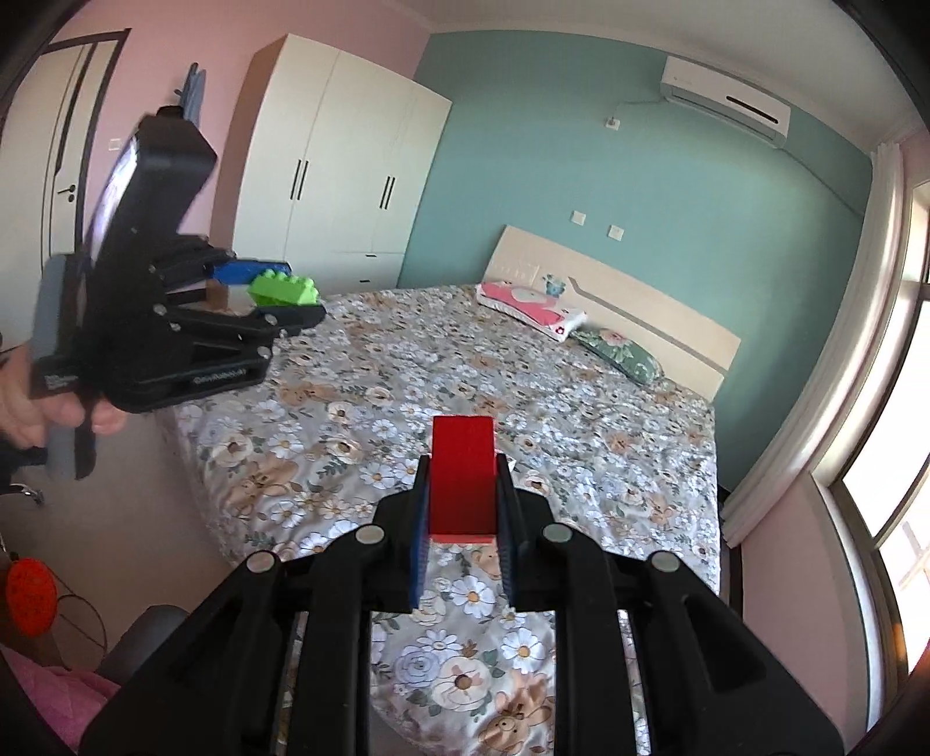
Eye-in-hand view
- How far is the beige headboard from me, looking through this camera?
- 1.83 meters
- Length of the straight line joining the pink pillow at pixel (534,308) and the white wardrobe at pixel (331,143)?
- 1.72 meters
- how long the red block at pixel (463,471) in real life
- 0.04 meters
